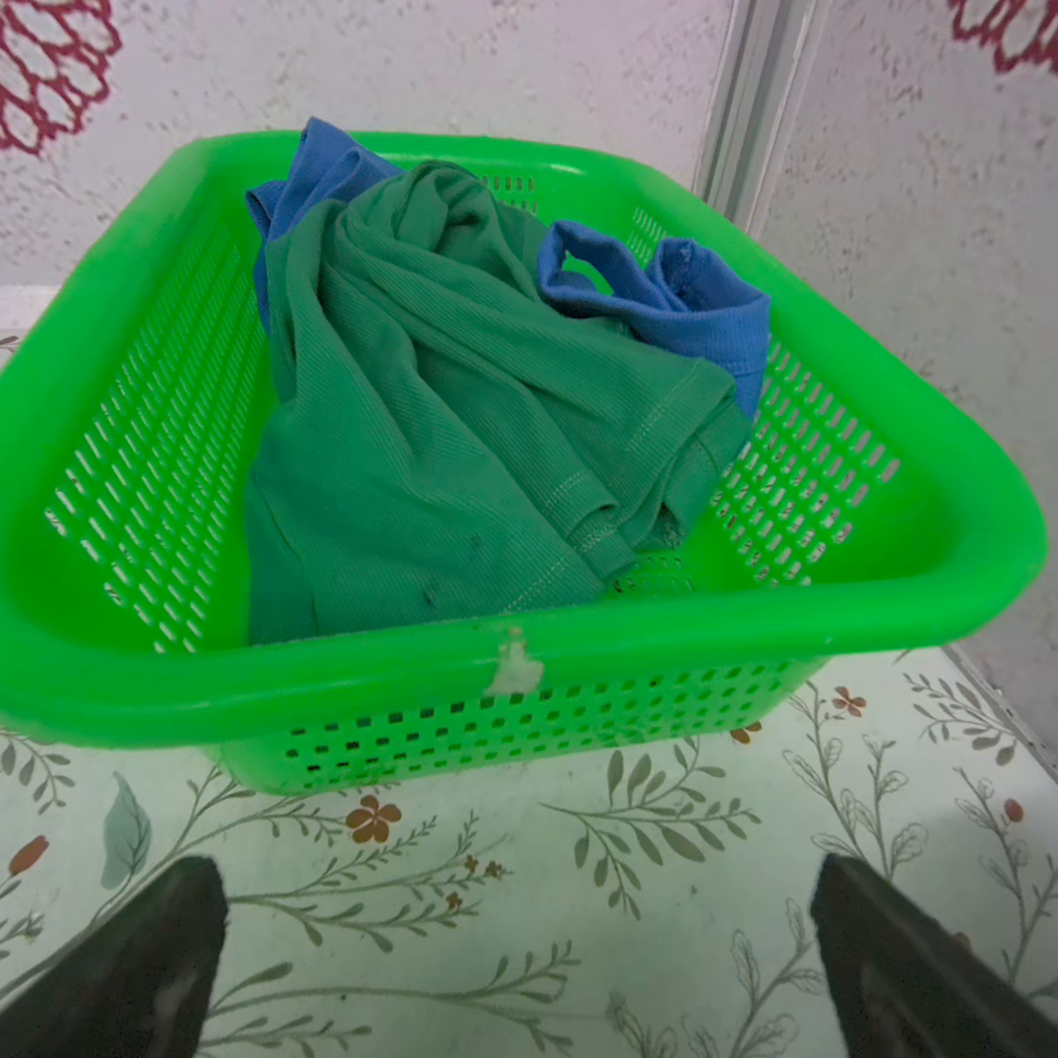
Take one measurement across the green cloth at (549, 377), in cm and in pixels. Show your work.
Physical span ≈ 16.7 cm
Edge pixels: (276, 412), (701, 359)
Span in the image = √((701 − 276)² + (412 − 359)²) = 428 px
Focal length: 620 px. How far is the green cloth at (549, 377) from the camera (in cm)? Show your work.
Depth = focal length × physical span / span in the image = 620 × 16.7 / 428 = 24.2 cm
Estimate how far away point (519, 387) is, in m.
0.257
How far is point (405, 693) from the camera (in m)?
0.109
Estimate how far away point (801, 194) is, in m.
0.401
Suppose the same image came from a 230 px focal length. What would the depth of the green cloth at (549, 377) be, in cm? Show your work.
Depth = focal length × physical span / span in the image = 230 × 16.7 / 428 = 9.0 cm
